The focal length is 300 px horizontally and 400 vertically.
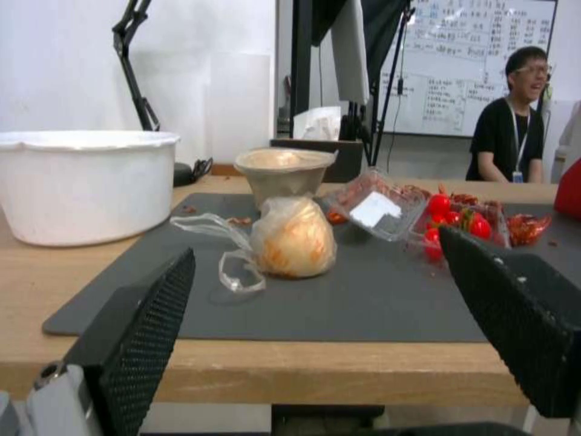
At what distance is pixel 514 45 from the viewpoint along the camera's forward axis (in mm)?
2426

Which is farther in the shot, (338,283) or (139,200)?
(139,200)

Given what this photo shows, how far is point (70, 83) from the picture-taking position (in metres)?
0.761

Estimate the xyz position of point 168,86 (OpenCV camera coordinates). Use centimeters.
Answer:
(-32.0, -27.0, 77.7)

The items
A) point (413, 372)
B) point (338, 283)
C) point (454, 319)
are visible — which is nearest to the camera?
point (413, 372)

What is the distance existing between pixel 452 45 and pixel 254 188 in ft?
8.661

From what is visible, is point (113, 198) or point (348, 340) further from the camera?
point (113, 198)

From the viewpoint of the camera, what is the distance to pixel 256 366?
0.631 feet

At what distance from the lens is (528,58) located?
1737 millimetres

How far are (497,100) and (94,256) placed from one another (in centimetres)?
227.5

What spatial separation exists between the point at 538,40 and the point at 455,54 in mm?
706

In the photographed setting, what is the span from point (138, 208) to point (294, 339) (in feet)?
0.851

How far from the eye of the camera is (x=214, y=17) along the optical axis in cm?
74.8

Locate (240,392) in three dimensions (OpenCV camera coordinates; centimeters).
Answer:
(-3.2, 8.4, 19.3)

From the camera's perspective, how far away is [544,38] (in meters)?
2.427

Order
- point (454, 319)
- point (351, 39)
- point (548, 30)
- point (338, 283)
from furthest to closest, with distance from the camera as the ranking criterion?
point (548, 30)
point (351, 39)
point (338, 283)
point (454, 319)

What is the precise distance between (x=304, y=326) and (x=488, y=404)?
0.428 feet

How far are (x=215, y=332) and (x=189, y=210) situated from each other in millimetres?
295

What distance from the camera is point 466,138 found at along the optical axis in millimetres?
2598

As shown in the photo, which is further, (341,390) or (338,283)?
(338,283)

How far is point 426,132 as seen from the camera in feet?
8.426

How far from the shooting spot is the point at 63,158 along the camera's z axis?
305 mm

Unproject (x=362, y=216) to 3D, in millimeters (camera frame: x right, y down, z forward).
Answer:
(94, -5, 381)
